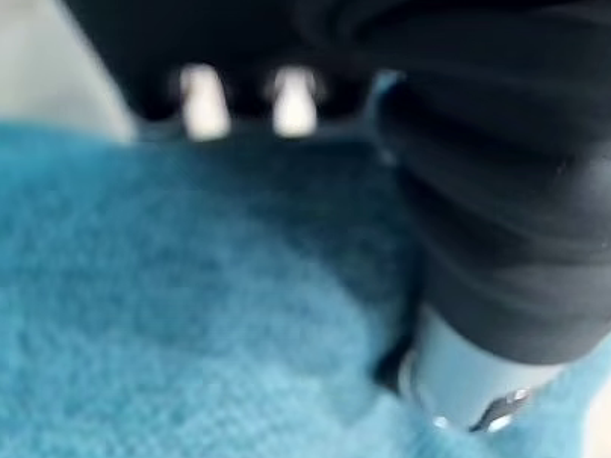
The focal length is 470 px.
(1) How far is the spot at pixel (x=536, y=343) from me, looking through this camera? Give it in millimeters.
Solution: 64 mm
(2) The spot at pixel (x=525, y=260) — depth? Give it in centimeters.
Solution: 6 cm
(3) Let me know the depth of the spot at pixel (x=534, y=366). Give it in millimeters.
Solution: 67 mm
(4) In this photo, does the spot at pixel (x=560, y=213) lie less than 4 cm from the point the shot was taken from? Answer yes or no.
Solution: No
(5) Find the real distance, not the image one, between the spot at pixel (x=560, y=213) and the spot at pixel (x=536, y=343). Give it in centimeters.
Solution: 2 cm
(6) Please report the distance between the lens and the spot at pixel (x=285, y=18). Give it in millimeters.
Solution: 84 mm
